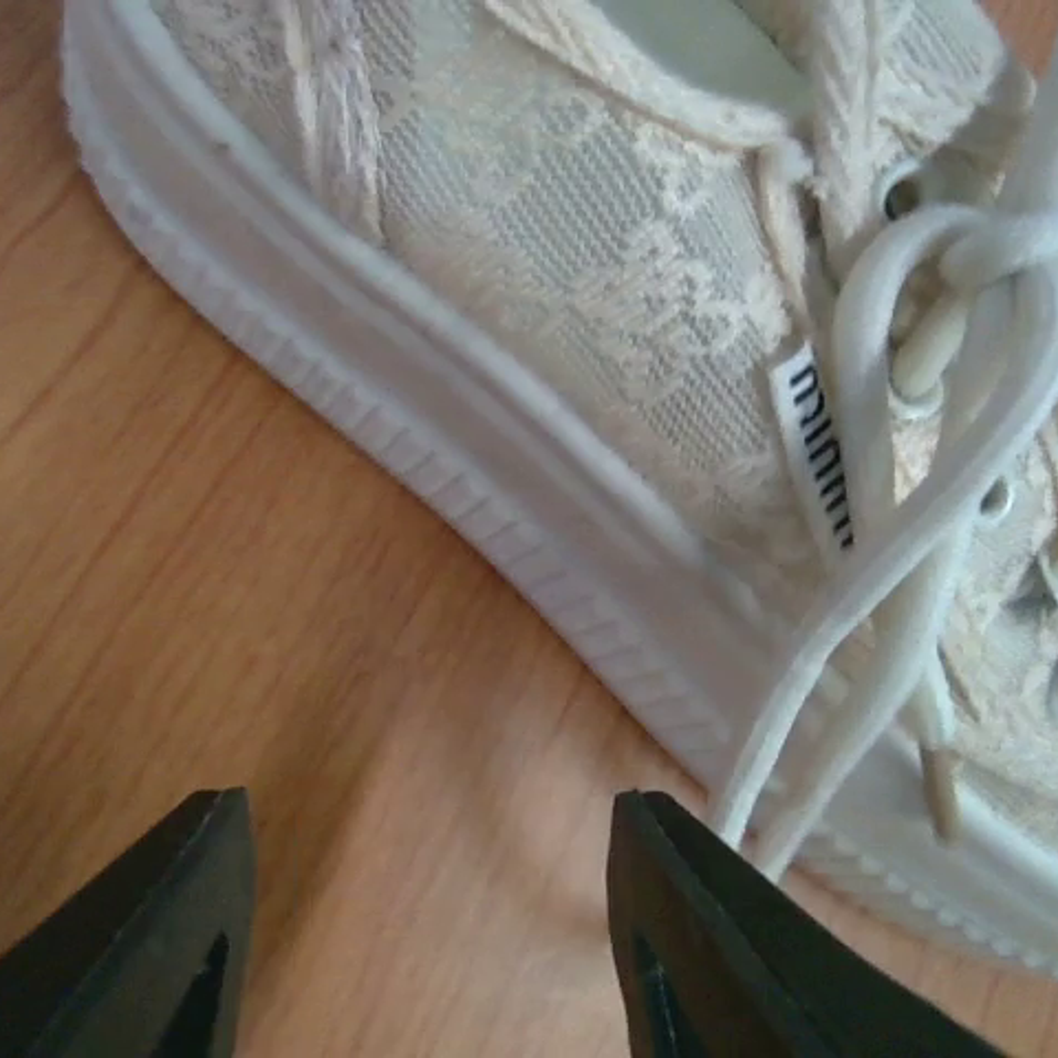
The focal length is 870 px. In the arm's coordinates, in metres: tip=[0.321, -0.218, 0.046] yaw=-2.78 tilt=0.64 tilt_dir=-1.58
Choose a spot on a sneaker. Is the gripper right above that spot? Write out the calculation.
Sneaker: pixel (726, 303)
Going straight down, the gripper lands at: (371, 800)
Error right in the picture ≈ 0.023 m
Error up in the picture ≈ 0.055 m
Picture right, in the arm's axes = (cos(yaw), sin(yaw)) = (cos(-2.78), sin(-2.78)) = (-0.935, -0.354)
Picture up, in the arm's axes = (-sin(yaw), cos(yaw)) = (0.354, -0.935)
Move = error right × picture right + error up × picture up = 0.023 × (-0.935, -0.354) + 0.055 × (0.354, -0.935) = (-0.002, -0.060) m
New position = tip + move = (0.321, -0.218) + (-0.002, -0.060) = (0.319, -0.278) m
Length of the move = √((-0.002)² + (-0.060)²) = 0.060 m
Lined up (within 0.02 m)? 0.060 ≥ 0.02, so no
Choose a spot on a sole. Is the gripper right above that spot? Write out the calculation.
Sole: pixel (314, 303)
Going straight down, the gripper lands at: (371, 800)
Error right in the picture ≈ -0.014 m
Error up in the picture ≈ 0.065 m
Picture right, in the arm's axes = (cos(yaw), sin(yaw)) = (cos(-2.78), sin(-2.78)) = (-0.935, -0.354)
Picture up, in the arm's axes = (-sin(yaw), cos(yaw)) = (0.354, -0.935)
Move = error right × picture right + error up × picture up = -0.014 × (-0.935, -0.354) + 0.065 × (0.354, -0.935) = (0.036, -0.056) m
New position = tip + move = (0.321, -0.218) + (0.036, -0.056) = (0.357, -0.274) m
Length of the move = √(0.036² + (-0.056)²) = 0.067 m
Lined up (within 0.02 m)? 0.067 ≥ 0.02, so no
